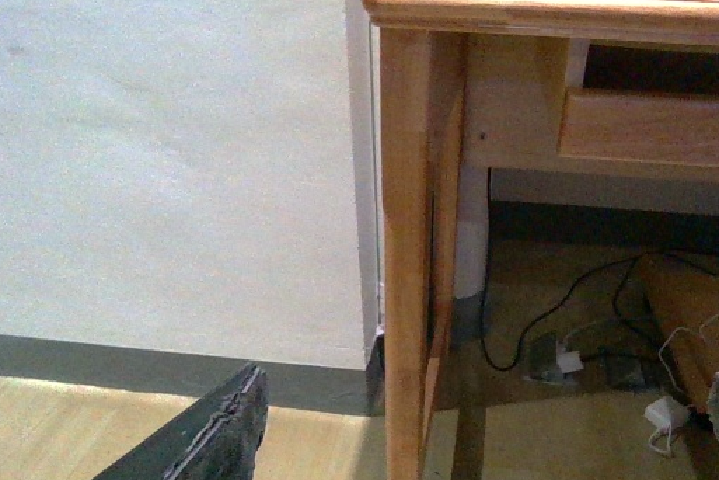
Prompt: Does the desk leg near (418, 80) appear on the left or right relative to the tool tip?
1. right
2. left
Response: 2

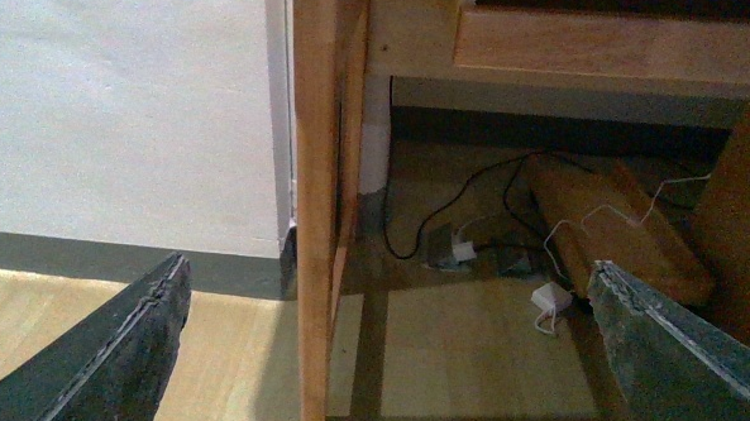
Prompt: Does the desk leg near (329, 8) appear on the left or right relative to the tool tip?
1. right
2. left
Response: 2

